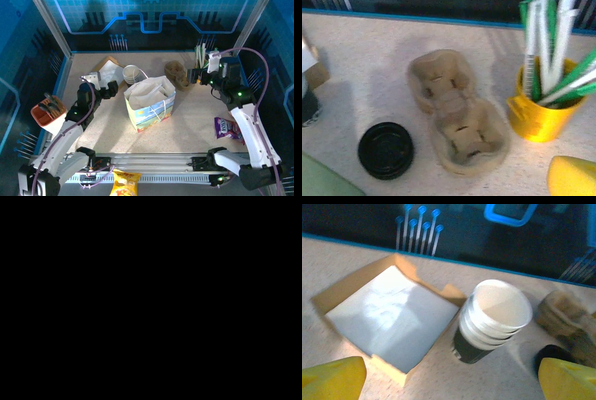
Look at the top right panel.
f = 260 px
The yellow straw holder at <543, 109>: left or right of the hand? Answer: right
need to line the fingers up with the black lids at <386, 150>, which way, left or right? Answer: left
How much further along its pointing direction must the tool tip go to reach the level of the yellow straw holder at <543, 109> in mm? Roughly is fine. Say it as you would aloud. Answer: two hundred eleven millimetres
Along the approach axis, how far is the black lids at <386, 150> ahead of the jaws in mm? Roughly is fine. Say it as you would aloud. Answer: two hundred fifty-six millimetres
